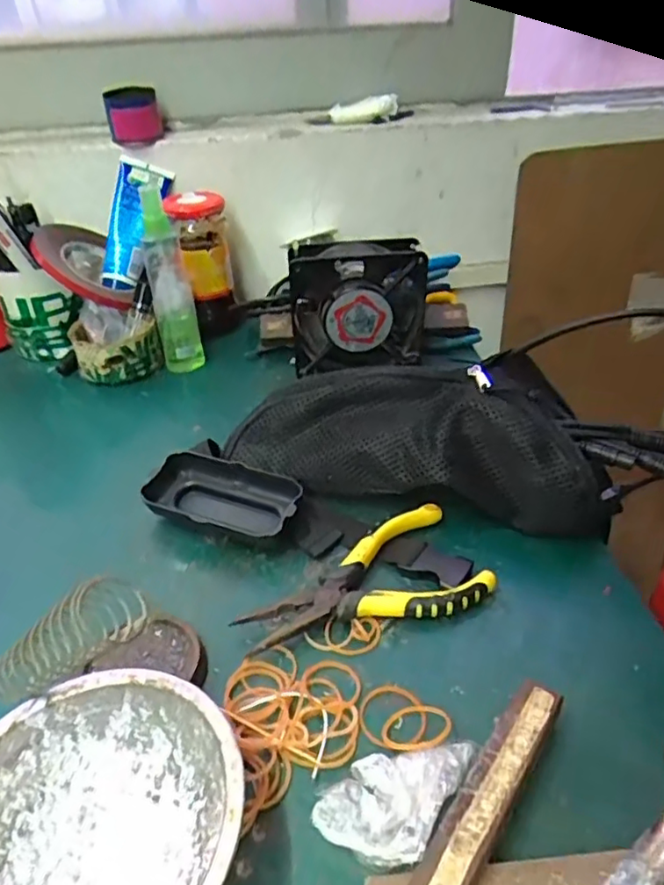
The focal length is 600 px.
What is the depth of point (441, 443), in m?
0.385
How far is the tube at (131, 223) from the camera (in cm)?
61.9
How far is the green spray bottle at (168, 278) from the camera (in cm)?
57.4
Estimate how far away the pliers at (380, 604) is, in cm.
35.8
